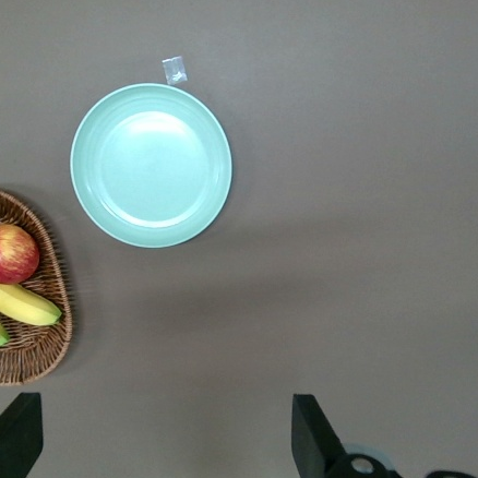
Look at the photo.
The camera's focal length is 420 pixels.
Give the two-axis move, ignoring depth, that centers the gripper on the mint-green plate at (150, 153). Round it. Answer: 5 centimetres left; 14 centimetres up
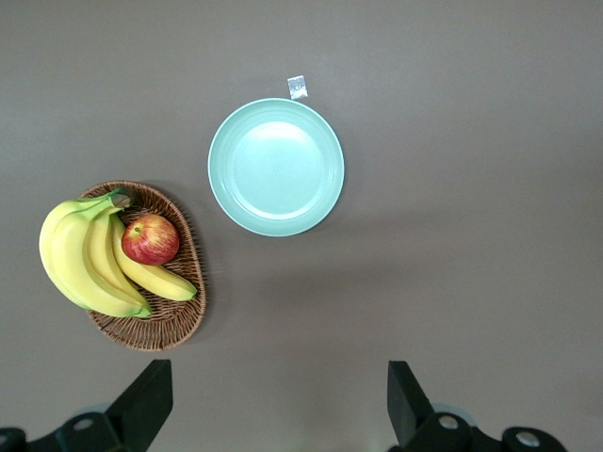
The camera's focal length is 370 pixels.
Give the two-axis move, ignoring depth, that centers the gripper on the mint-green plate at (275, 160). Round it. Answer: 3 centimetres left; 13 centimetres up
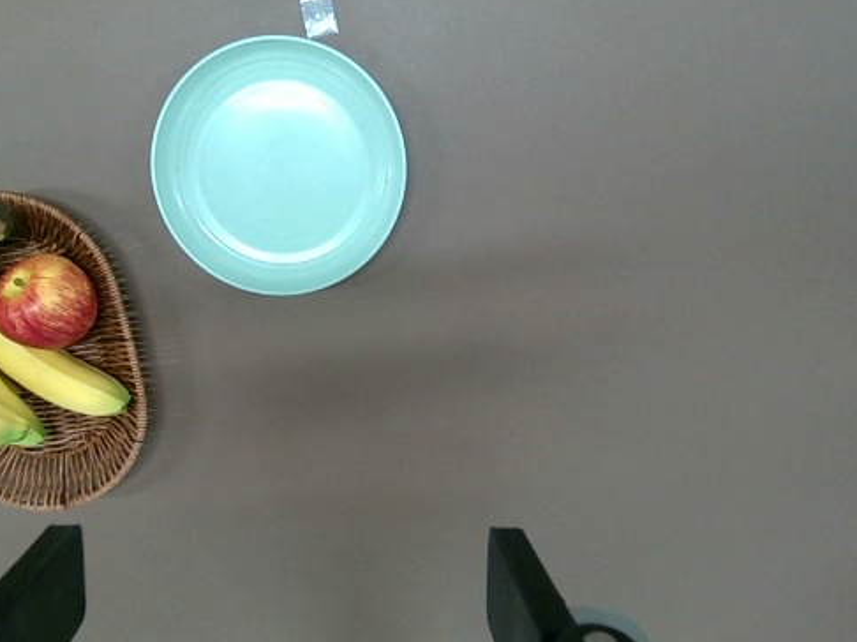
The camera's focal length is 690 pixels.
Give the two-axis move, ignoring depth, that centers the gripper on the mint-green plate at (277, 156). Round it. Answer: 3 centimetres left; 13 centimetres up
